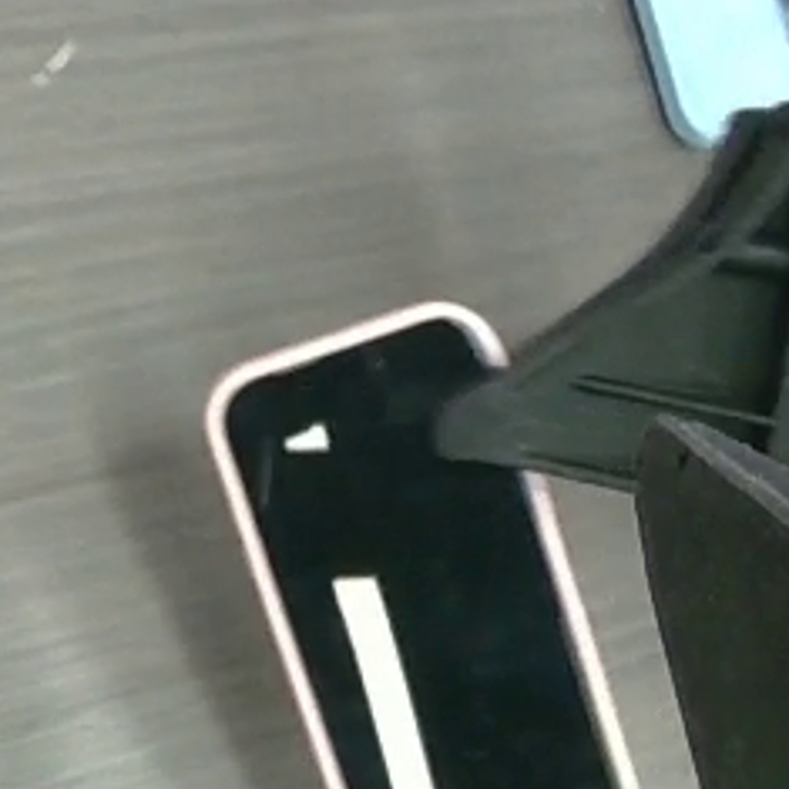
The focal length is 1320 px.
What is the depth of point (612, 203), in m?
0.511
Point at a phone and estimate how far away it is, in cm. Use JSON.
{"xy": [411, 575], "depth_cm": 33.4}
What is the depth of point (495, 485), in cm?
33.9
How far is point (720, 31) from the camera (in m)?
0.563
